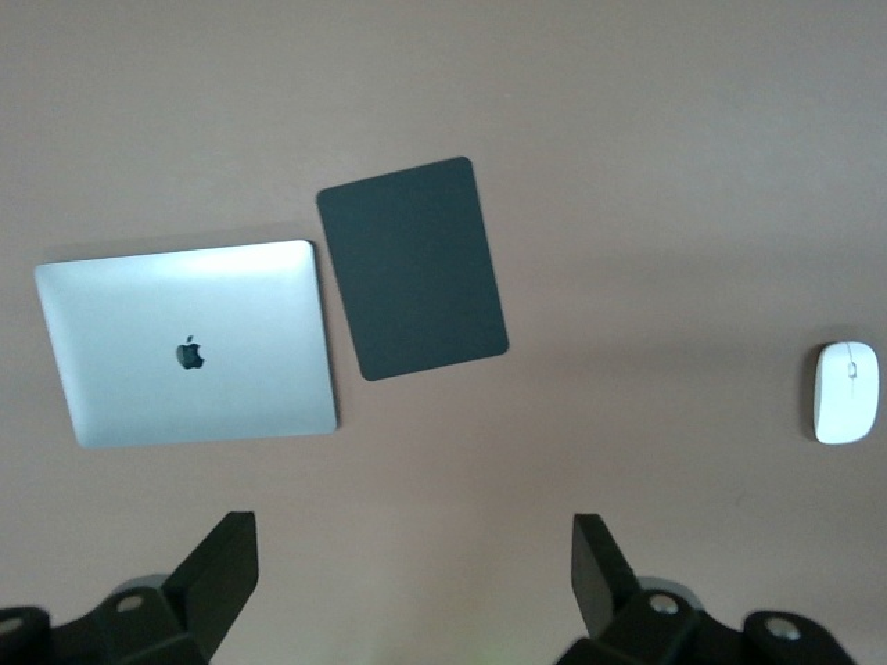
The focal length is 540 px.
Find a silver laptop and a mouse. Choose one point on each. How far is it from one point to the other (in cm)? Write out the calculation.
Silver laptop: at (180, 347), depth ≈ 58.1 cm
Mouse: at (846, 395), depth ≈ 55.0 cm
Difference across the image ≈ 70.3 cm
Depth difference = 58.1 - 55.0 = 3.1 cm
Distance = √(difference across the image² + depth difference²) = √(70.3² + 3.1²) = 70.4 cm
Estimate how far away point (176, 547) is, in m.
0.643
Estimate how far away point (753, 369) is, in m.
0.573
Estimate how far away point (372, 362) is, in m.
0.584
